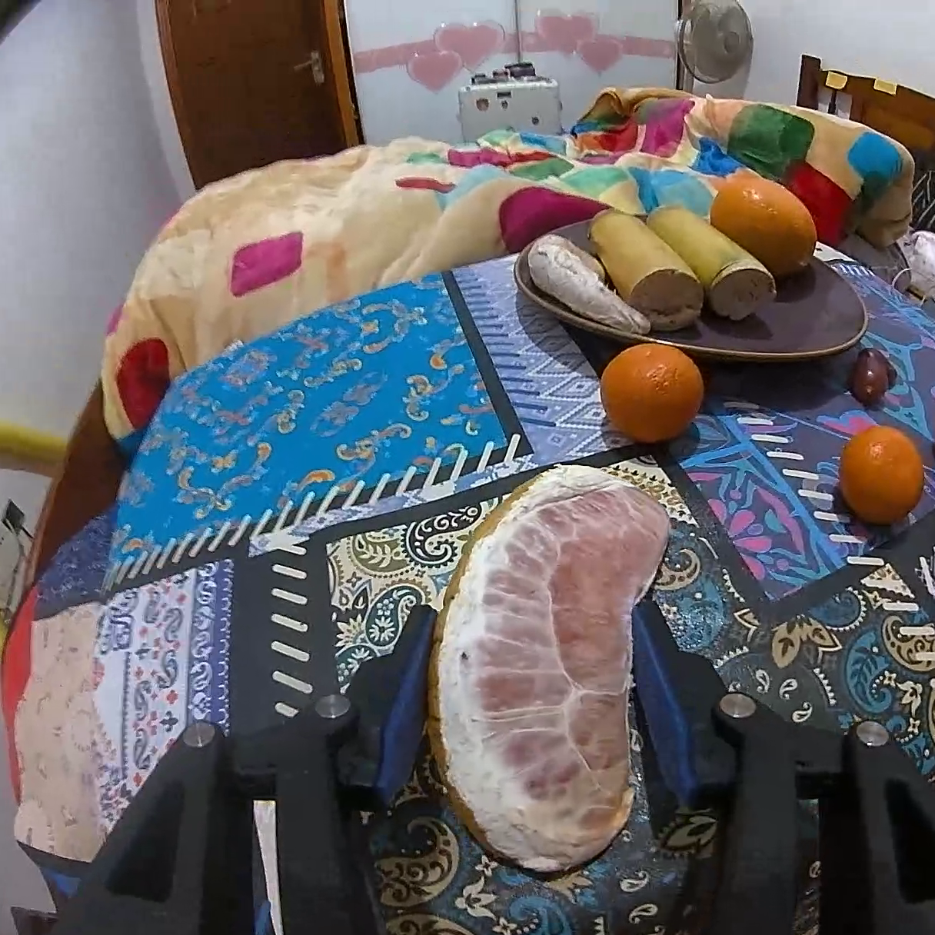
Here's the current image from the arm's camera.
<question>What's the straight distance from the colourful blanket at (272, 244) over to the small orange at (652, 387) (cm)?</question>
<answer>From the colourful blanket at (272, 244) to the small orange at (652, 387) it is 51 cm.</answer>
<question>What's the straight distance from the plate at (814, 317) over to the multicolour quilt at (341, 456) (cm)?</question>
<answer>From the plate at (814, 317) to the multicolour quilt at (341, 456) it is 25 cm.</answer>
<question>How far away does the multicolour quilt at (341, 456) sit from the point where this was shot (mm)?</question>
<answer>Seen from the camera, the multicolour quilt at (341, 456) lies at a depth of 178 mm.</answer>
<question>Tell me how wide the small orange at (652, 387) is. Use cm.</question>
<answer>Measured across, the small orange at (652, 387) comes to 4 cm.</answer>
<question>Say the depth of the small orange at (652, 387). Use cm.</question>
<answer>The z-distance from the camera to the small orange at (652, 387) is 15 cm.</answer>
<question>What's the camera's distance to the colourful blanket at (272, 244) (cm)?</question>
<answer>The distance from the camera to the colourful blanket at (272, 244) is 43 cm.</answer>
